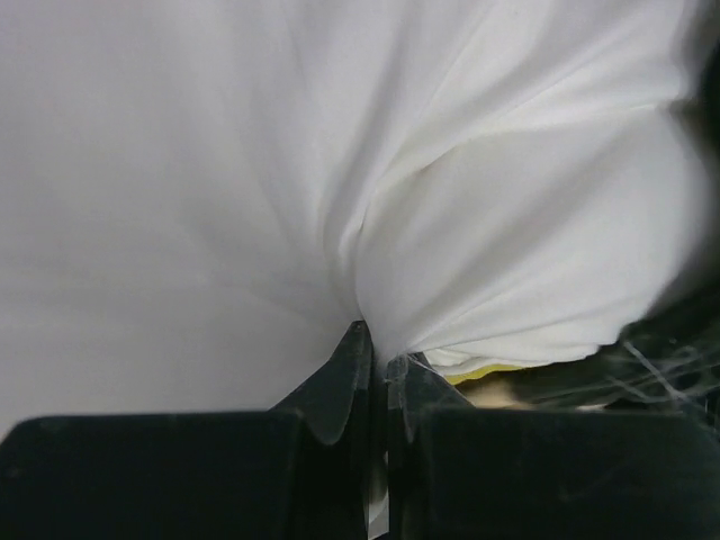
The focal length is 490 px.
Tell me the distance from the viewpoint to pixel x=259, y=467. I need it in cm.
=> It's 3.1 centimeters away.
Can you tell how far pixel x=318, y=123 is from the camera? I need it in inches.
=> That's 6.9 inches.
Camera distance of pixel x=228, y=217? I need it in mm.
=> The depth is 186 millimeters.
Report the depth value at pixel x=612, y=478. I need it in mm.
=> Maybe 29 millimeters.
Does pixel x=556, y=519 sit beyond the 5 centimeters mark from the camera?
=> No.
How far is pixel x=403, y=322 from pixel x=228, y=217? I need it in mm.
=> That's roughly 77 millimeters.
